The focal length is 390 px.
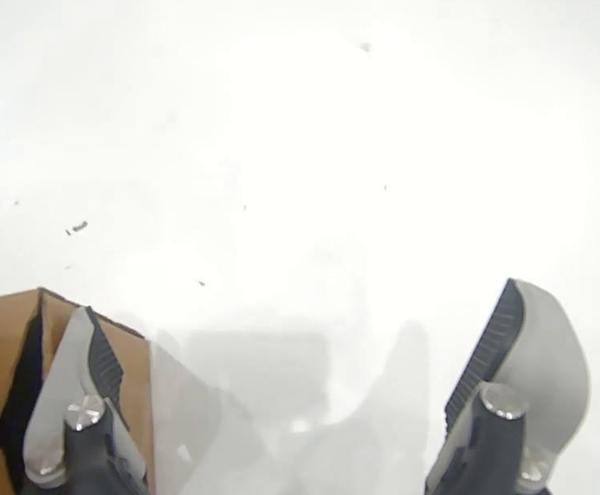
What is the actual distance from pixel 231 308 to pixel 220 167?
0.276 feet

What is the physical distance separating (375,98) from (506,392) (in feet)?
0.684

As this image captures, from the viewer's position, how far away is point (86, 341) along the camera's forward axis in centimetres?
9.3

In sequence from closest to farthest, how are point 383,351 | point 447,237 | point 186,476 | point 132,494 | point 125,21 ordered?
point 132,494 → point 186,476 → point 383,351 → point 447,237 → point 125,21

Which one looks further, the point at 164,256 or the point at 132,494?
the point at 164,256

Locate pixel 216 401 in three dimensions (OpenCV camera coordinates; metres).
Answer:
(-0.035, 0.070, 0.170)

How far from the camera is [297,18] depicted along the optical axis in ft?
0.904

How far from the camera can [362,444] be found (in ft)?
0.539

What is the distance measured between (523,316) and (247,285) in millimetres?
134

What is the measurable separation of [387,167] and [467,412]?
167 mm

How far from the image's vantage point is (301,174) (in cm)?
22.3

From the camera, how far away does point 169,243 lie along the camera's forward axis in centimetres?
20.3

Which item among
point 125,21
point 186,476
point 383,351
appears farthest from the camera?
point 125,21

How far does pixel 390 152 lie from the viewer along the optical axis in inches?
9.07

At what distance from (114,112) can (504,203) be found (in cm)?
23.4

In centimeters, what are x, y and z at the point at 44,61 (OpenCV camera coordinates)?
(-16.9, -12.6, 25.7)

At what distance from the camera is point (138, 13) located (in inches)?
10.90

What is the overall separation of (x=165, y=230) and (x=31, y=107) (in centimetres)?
13.2

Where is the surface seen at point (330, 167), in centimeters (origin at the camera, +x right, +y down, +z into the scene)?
(2.1, -4.5, 22.5)

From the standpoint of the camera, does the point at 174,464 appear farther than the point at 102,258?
No

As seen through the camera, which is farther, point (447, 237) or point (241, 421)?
point (447, 237)

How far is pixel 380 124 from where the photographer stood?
0.239 meters

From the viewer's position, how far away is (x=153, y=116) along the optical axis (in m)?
0.239
